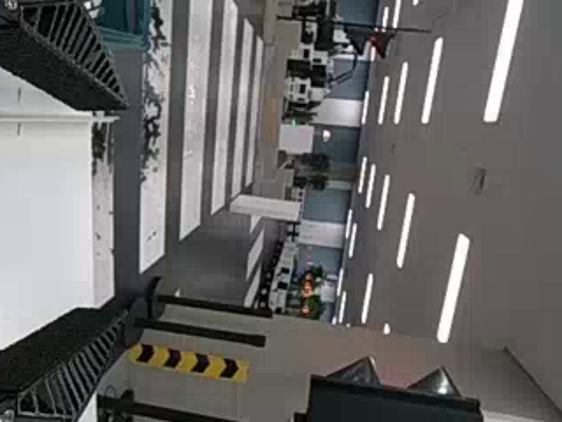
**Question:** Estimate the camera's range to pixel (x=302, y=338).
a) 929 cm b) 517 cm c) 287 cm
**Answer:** c) 287 cm

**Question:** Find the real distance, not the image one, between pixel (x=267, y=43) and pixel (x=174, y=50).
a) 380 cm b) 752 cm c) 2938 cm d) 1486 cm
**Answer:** a) 380 cm

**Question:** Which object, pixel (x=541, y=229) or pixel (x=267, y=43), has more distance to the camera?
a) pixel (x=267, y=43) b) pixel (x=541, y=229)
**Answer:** a) pixel (x=267, y=43)

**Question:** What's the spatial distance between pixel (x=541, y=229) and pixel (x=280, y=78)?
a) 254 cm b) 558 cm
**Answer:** b) 558 cm

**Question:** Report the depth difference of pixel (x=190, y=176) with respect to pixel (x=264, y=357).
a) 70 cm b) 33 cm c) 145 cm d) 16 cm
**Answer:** a) 70 cm

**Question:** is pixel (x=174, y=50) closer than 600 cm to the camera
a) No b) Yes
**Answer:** b) Yes

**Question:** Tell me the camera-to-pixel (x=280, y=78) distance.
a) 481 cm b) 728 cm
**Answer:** b) 728 cm

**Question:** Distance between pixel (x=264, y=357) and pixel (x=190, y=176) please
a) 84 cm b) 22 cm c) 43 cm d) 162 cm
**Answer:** d) 162 cm

